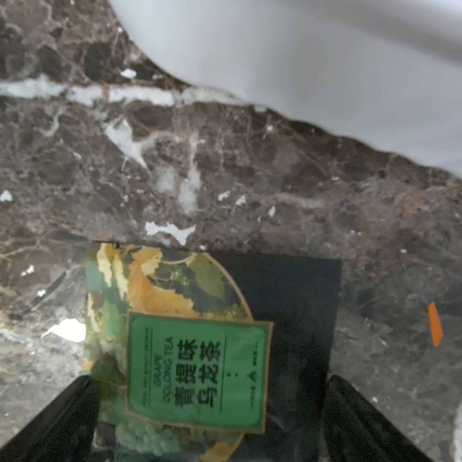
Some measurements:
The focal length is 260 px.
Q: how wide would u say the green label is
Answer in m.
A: 0.048
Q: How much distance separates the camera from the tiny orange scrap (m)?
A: 0.096
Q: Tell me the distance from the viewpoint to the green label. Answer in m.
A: 0.089
